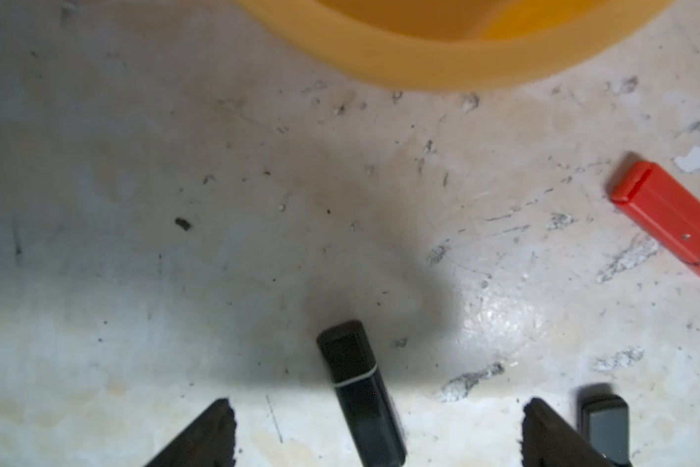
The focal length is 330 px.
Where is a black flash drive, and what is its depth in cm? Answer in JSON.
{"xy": [342, 341], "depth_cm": 12.0}
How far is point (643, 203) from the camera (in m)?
0.115
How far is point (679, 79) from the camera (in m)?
0.117
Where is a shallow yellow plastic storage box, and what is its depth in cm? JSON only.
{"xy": [424, 8], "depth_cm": 10.6}
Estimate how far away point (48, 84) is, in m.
0.105
